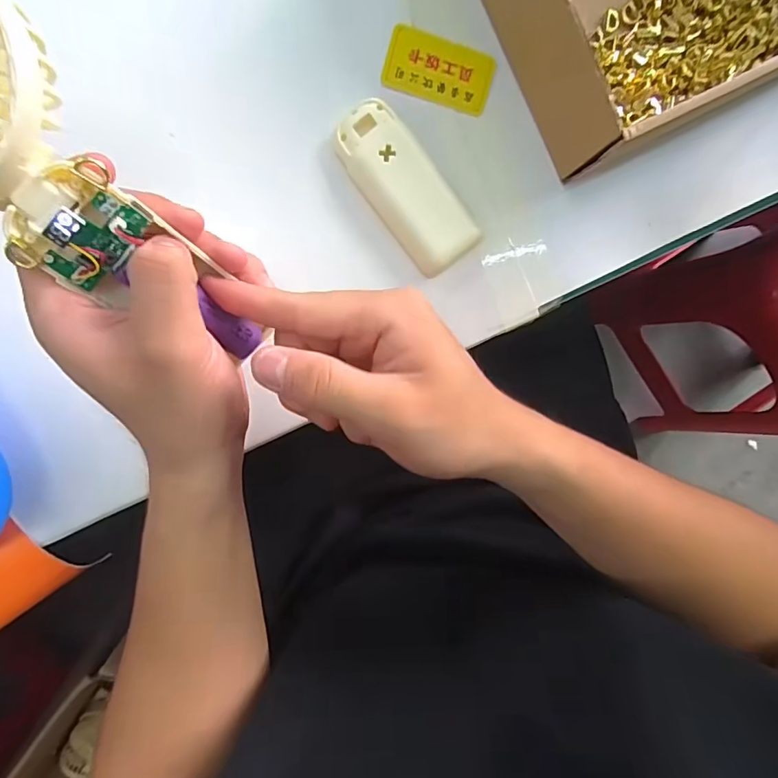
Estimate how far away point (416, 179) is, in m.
0.293
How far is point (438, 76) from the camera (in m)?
0.301
